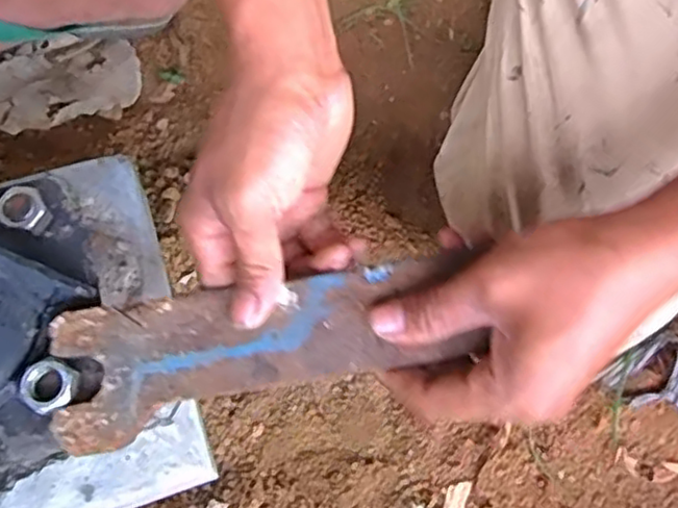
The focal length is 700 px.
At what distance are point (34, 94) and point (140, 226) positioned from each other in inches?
8.22

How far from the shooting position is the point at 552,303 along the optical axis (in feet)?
0.93

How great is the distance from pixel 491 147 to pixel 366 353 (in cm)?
15.6

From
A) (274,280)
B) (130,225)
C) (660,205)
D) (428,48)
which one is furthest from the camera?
(428,48)

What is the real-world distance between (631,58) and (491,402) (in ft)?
0.62

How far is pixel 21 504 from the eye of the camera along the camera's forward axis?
367mm

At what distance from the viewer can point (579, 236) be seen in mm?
285

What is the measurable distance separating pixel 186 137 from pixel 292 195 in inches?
11.12

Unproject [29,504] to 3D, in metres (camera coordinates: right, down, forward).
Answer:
(-0.162, 0.131, 0.367)

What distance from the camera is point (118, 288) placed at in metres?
0.42

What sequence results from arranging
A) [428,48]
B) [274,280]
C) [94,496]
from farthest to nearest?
1. [428,48]
2. [94,496]
3. [274,280]

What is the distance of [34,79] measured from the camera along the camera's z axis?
56.8cm

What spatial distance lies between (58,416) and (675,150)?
327 mm

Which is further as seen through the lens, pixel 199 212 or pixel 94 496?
pixel 94 496

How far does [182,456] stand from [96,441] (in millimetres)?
77

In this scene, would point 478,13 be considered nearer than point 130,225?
No

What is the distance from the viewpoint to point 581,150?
370 mm

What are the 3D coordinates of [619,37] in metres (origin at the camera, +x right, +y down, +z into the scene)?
(0.140, -0.108, 0.349)

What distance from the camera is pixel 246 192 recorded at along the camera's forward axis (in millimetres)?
300

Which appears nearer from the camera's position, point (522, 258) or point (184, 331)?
point (522, 258)

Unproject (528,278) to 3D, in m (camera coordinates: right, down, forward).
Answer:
(0.078, 0.010, 0.286)

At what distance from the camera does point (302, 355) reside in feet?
1.07

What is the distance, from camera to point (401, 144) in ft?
1.89
